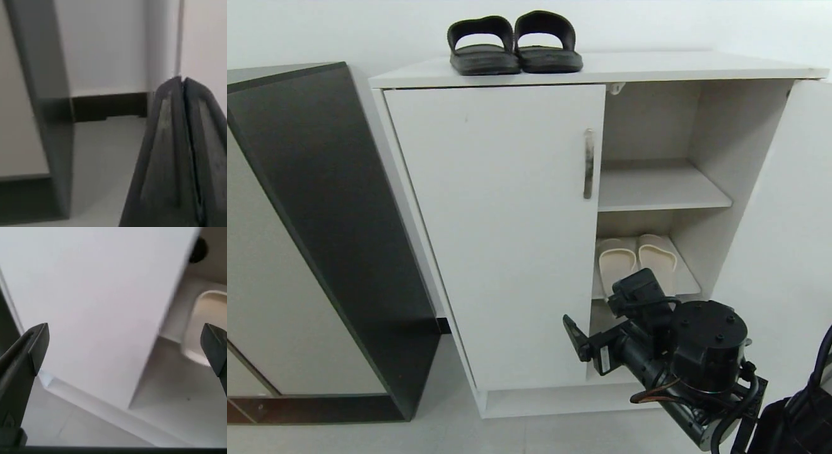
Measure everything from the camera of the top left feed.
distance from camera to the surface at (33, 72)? 48.8 centimetres
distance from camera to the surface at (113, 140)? 81.3 centimetres
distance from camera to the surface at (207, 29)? 44.3 centimetres
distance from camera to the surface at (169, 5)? 42.8 centimetres
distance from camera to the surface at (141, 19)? 70.7 centimetres
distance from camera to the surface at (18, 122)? 52.7 centimetres
